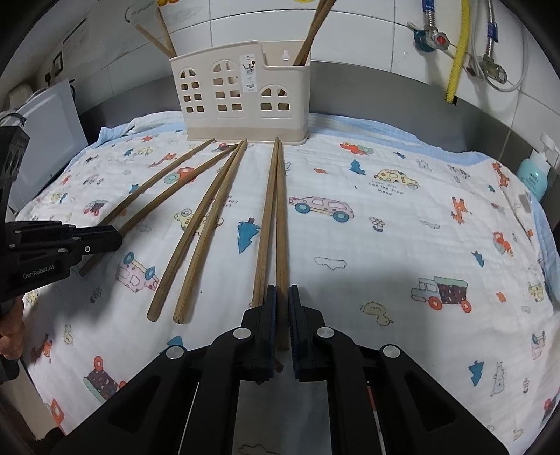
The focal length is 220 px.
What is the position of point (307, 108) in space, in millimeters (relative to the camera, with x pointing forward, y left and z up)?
(248, -38, 173)

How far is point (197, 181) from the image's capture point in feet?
0.71

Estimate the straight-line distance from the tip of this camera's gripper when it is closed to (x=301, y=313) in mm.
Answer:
37

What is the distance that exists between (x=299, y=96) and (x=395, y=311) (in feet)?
0.80

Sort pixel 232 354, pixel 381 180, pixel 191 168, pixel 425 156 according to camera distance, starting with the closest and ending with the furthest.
pixel 232 354 → pixel 381 180 → pixel 191 168 → pixel 425 156

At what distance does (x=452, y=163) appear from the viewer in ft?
0.84

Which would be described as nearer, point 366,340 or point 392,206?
point 366,340

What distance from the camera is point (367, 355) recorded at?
0.229ft

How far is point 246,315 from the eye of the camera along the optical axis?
0.305ft

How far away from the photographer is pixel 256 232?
0.531ft

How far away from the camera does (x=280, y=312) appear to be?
120 millimetres

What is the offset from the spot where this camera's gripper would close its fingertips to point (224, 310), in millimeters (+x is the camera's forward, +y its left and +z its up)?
(-7, 34, -7)

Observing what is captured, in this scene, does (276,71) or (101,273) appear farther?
(276,71)

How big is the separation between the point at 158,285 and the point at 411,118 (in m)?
0.44

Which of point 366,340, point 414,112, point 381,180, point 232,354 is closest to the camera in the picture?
point 232,354

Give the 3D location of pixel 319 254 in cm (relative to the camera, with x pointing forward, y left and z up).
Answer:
(14.9, -2.8, -1.2)

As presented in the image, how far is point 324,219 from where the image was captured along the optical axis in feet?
0.56

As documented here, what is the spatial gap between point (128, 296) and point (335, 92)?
1.302 ft

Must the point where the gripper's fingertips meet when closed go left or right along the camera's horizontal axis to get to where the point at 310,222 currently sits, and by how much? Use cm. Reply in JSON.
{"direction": "right", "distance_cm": 2.3}

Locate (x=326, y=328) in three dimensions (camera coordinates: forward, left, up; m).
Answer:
(0.080, -0.019, -0.036)

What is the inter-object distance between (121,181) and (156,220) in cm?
13.3

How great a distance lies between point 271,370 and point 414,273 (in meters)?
0.12

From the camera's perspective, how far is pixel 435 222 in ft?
0.55

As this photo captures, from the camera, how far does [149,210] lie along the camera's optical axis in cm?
18.6

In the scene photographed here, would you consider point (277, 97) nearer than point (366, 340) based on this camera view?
No

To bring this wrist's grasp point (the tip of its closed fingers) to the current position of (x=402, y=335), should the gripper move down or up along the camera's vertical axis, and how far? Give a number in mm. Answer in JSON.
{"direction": "down", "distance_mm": 22}

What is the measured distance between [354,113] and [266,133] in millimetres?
181
